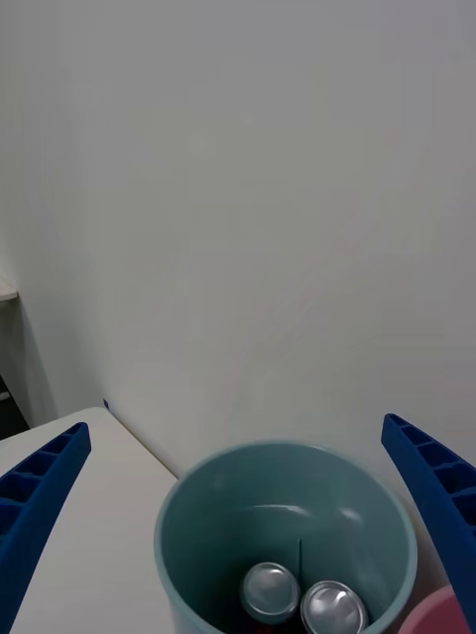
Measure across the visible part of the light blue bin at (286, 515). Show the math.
True span: about 16.1 cm
Edges: (160, 538), (415, 538)
Apparent span = 415 - 160 = 255 px
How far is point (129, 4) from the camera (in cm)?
42.1
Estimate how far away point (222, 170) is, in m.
0.368
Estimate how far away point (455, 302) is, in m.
0.233
